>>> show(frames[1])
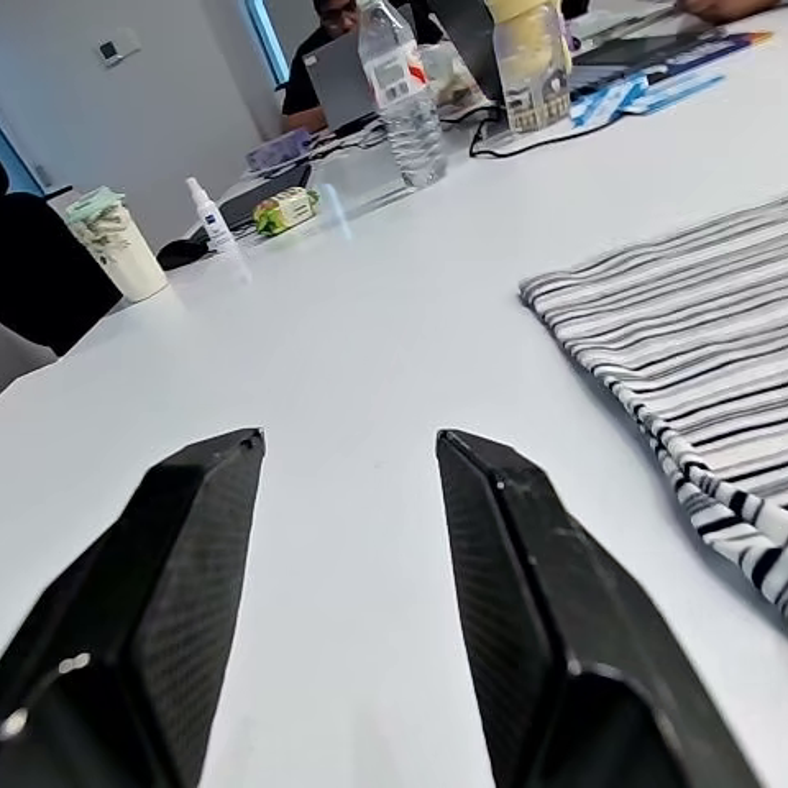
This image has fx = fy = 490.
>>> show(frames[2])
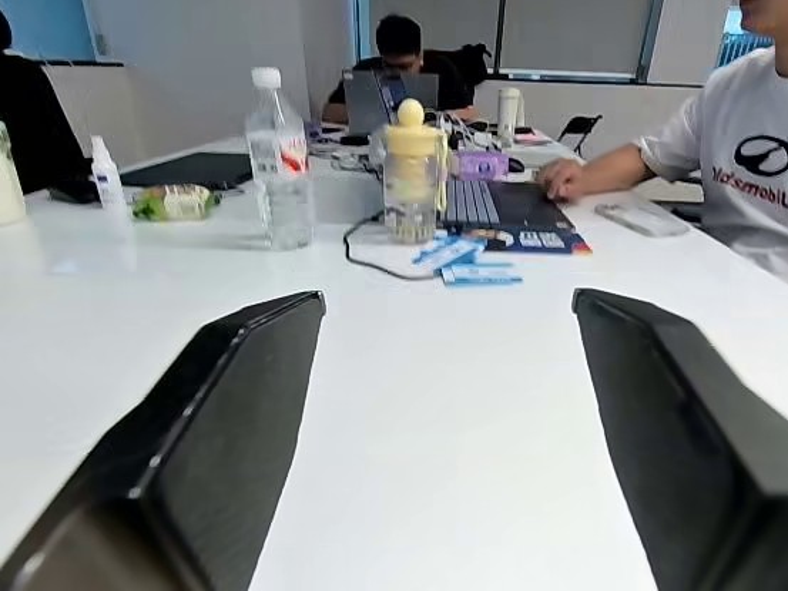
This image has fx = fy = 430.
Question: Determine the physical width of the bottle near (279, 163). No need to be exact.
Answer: Approximately 70mm

